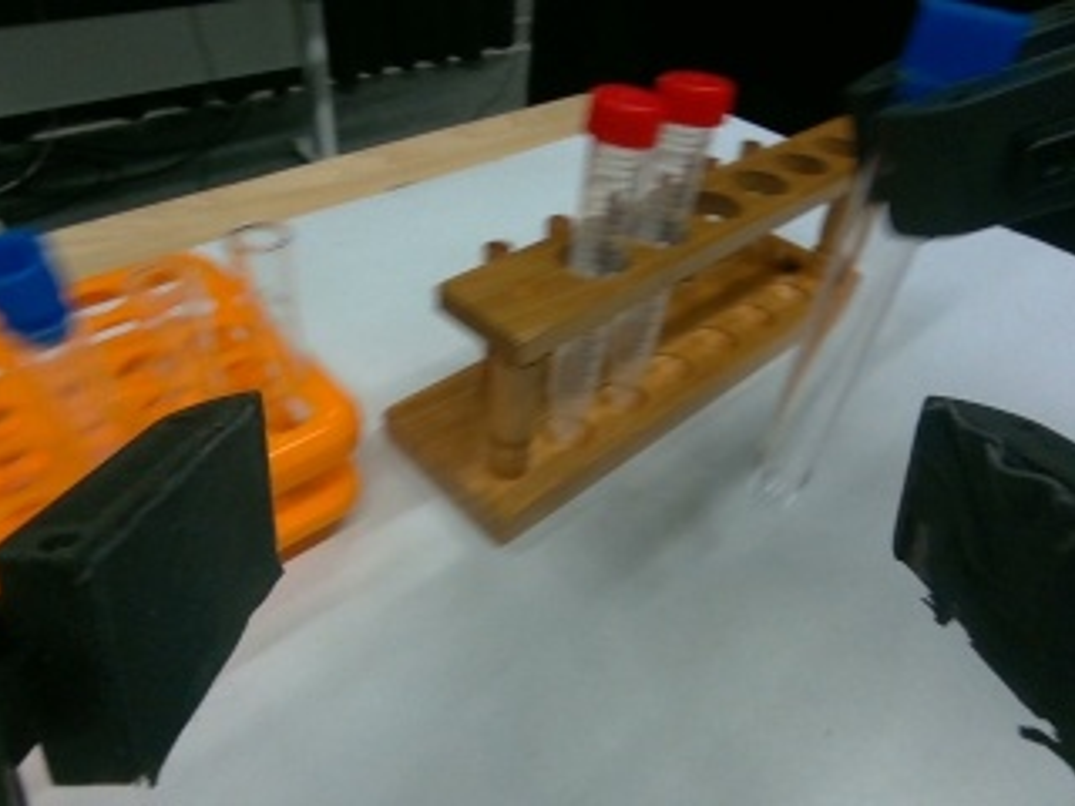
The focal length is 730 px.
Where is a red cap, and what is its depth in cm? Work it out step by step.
Location: (623, 119)
Opposite edges: (589, 115), (663, 115)
Apparent size = 663 - 589 = 74 px
Real size ≈ 1.9 cm
Distance = focal length × real size / apparent size = 730 × 1.9 / 74 = 18.7 cm
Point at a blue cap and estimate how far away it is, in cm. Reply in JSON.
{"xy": [11, 270], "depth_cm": 14.0}
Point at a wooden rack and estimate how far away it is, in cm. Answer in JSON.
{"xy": [737, 277], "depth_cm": 35.3}
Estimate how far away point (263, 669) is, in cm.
20.7
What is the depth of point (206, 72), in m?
1.578
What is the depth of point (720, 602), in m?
0.233
